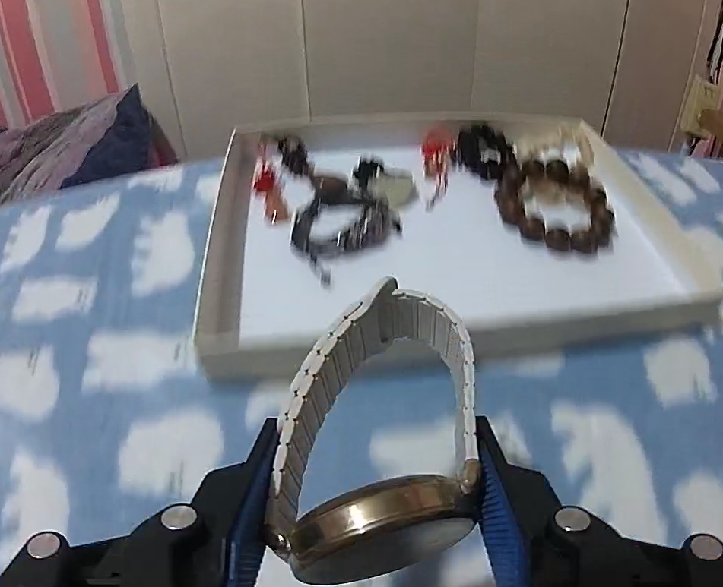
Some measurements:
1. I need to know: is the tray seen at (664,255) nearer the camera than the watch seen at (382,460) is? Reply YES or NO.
NO.
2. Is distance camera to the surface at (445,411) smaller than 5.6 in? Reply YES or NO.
NO.
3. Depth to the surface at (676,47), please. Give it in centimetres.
97.1 cm.
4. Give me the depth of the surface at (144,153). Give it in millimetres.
929 mm.
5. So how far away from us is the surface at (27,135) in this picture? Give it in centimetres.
106.3 cm.
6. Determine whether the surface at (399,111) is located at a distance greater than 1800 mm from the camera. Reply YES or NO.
NO.
